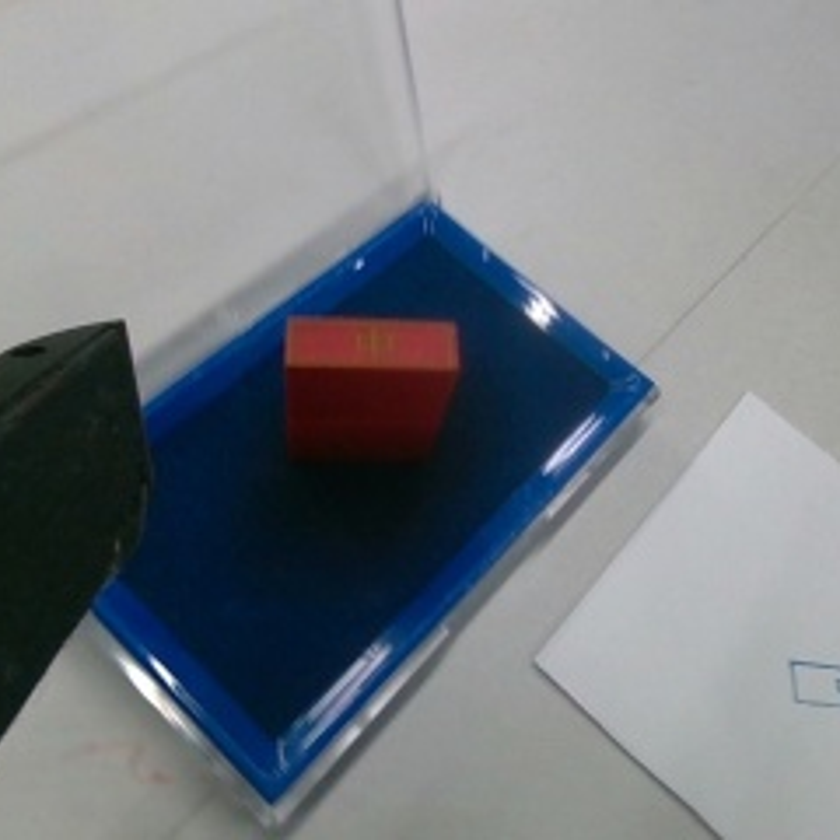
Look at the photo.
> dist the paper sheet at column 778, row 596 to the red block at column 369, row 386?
About 12 cm
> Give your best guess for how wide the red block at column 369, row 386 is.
About 3 cm
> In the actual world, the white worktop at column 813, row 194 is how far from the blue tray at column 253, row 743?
About 25 cm
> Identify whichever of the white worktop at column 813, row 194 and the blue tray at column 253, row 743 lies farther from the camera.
The white worktop
